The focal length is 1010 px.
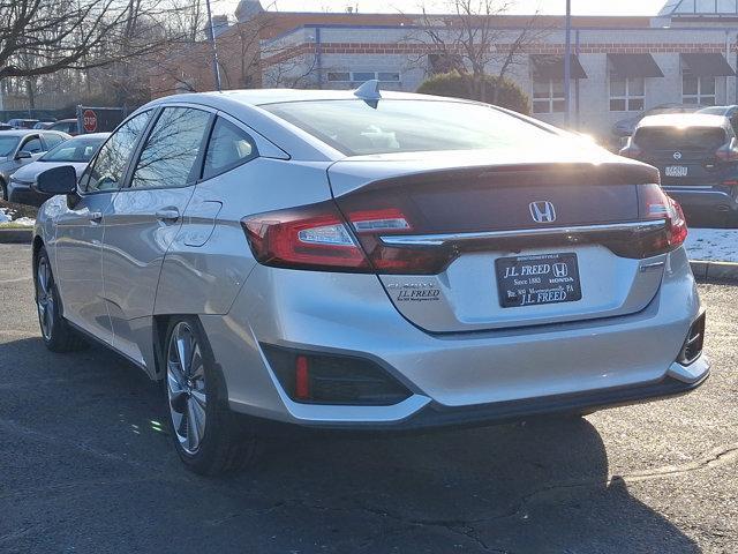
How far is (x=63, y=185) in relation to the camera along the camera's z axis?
5.88 metres

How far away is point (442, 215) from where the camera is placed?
139 inches

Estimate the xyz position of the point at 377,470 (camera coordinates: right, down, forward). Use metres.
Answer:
(0.04, 0.83, 4.34)

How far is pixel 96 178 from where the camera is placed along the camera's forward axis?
5.89 meters

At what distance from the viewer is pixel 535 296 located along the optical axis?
3.63m

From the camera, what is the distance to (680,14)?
55531 millimetres

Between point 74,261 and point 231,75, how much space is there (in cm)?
3272

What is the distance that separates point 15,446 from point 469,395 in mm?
2414

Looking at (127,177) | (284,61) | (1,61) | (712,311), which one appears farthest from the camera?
(284,61)

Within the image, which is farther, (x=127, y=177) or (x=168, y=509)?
(x=127, y=177)

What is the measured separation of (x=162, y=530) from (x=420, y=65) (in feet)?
128

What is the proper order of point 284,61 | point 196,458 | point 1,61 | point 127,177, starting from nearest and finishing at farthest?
point 196,458
point 127,177
point 1,61
point 284,61

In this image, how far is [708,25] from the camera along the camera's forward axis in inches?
2119

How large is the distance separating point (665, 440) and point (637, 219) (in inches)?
51.6

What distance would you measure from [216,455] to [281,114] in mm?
1476

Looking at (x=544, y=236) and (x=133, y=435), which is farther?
(x=133, y=435)

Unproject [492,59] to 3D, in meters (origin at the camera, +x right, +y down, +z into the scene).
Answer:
(4.81, -8.44, 39.06)

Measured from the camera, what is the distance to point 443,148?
164 inches

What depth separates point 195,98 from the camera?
16.0 ft

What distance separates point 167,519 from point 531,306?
1.60 meters

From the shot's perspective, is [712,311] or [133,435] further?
[712,311]

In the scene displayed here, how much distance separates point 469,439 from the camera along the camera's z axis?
473cm

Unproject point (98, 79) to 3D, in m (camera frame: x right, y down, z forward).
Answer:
(-5.65, -4.13, 21.02)
